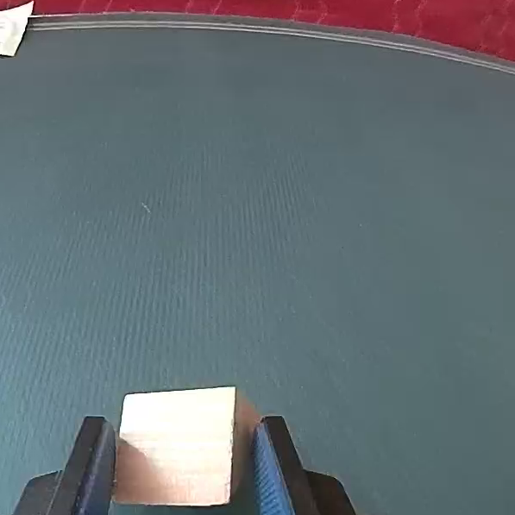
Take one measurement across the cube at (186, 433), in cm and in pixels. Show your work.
Actual span ≈ 2.8 cm
Edges: (184, 506), (188, 389)
Span in pixels = √((188 − 184)² + (506 − 389)²) = 117 px
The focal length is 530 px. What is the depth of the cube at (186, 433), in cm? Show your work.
Distance = focal length × actual span / span in pixels = 530 × 2.8 / 117 = 12.7 cm
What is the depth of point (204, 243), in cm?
21.5
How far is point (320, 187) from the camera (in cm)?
24.7
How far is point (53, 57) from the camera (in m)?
0.355
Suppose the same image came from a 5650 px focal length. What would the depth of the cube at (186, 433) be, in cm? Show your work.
Distance = focal length × actual span / span in pixels = 5650 × 2.8 / 117 = 135.2 cm
